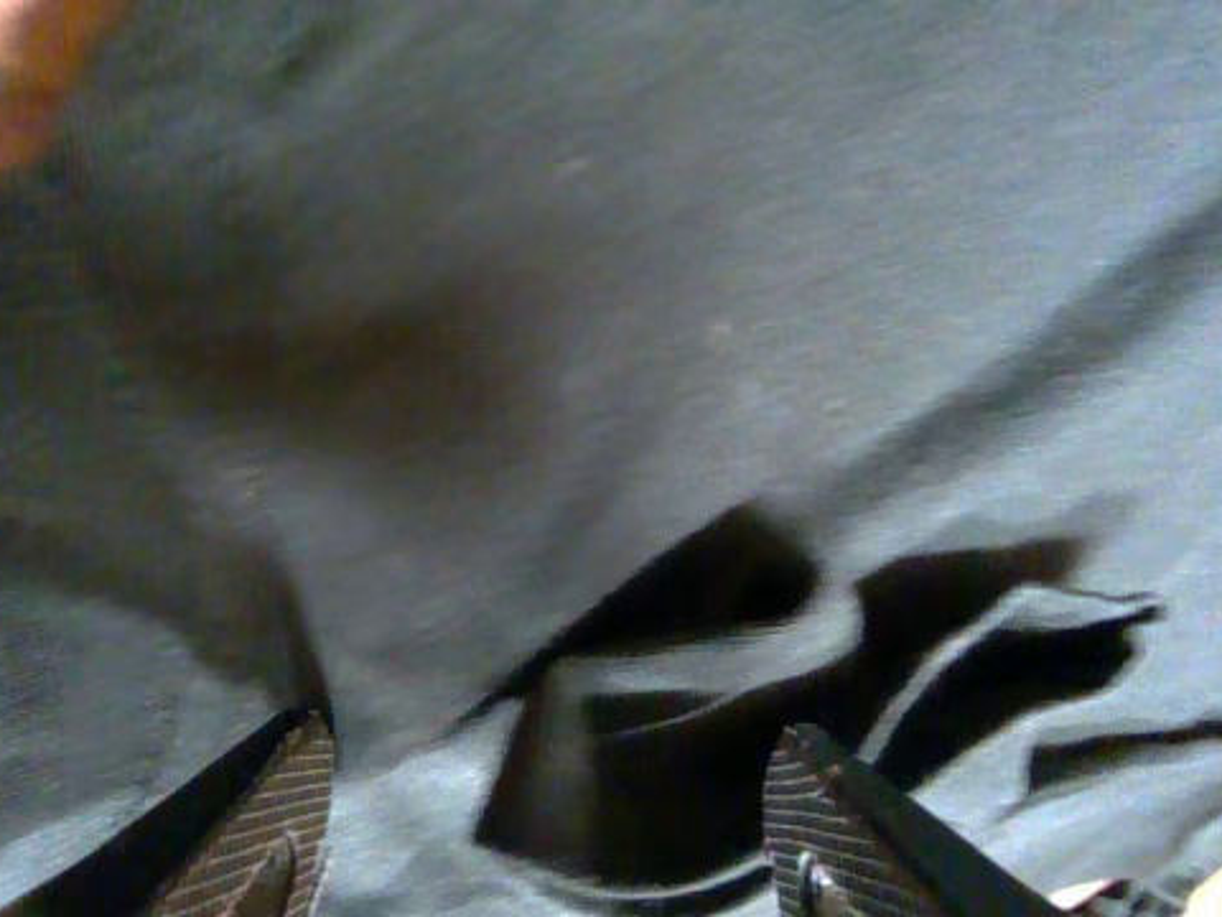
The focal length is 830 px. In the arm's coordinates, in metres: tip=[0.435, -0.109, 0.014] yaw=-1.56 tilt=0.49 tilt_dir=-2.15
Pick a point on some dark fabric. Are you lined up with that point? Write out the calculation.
Dark fabric: at (599, 383)
Spot straight below the gripper: (509, 670)
Gap right in the picture ≈ 0.011 m
Gap up in the picture ≈ 0.041 m
Picture right, in the arm's axes = (cos(yaw), sin(yaw)) = (cos(-1.56), sin(-1.56)) = (0.011, -1.000)
Picture up, in the arm's axes = (-sin(yaw), cos(yaw)) = (1.000, 0.011)
Move = gap right · picture right + gap up · picture up = 0.011 · (0.011, -1.000) + 0.041 · (1.000, 0.011) = (0.041, -0.011) m
Target = tip + move = (0.435, -0.109) + (0.041, -0.011) = (0.476, -0.120) m
Length of the move = √(0.041² + (-0.011)²) = 0.042 m
Lined up (within 0.02 m)? 0.042 ≥ 0.02, so no
